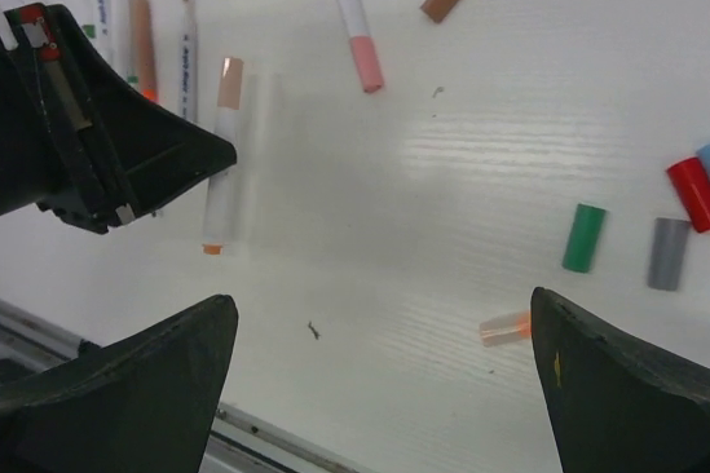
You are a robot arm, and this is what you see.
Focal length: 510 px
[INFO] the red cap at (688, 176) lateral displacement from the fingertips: 12cm to the right
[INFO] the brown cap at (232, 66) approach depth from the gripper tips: 21cm
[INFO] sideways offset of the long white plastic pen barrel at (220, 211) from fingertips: 11cm to the left
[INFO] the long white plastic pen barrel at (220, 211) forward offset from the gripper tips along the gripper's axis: 14cm
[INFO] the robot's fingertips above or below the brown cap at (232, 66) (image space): below
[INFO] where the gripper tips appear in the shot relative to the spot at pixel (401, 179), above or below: below
